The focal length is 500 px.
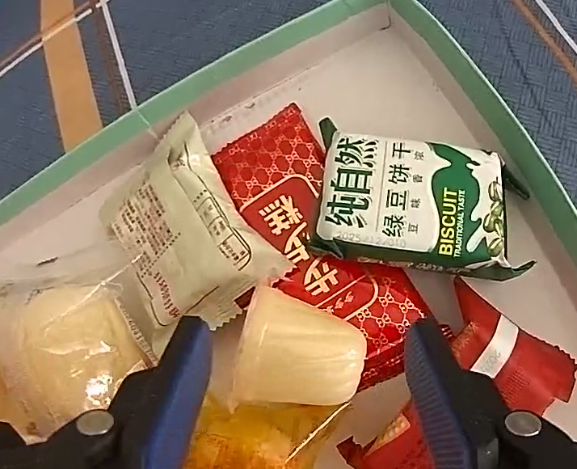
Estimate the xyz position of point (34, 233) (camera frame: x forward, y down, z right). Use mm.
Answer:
(231, 1, -130)

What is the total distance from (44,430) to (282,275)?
0.372 ft

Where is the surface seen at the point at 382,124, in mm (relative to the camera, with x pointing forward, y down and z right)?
(200, -46, 39)

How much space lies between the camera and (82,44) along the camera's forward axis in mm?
252

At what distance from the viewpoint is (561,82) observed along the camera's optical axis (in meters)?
0.185

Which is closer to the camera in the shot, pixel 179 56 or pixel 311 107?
pixel 311 107

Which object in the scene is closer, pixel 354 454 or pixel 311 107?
pixel 354 454

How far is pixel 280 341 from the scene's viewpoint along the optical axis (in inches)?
5.66

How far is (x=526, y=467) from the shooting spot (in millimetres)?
66

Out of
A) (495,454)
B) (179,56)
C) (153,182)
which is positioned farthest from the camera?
(179,56)

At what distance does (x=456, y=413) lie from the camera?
0.082 metres

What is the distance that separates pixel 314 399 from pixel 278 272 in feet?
0.153

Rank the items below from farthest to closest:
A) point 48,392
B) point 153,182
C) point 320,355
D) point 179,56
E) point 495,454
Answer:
1. point 179,56
2. point 153,182
3. point 48,392
4. point 320,355
5. point 495,454

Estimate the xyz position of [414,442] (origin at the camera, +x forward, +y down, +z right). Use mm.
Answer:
(144, 66, 39)

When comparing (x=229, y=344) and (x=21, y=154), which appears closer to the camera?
(x=229, y=344)

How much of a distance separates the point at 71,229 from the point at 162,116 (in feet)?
0.240

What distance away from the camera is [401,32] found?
20.3 centimetres

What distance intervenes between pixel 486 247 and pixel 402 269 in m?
0.036

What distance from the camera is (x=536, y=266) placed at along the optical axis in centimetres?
17.1

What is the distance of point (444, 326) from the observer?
17.0 cm

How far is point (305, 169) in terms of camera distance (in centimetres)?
19.3

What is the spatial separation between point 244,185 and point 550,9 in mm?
165

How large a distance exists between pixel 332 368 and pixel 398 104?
115 mm
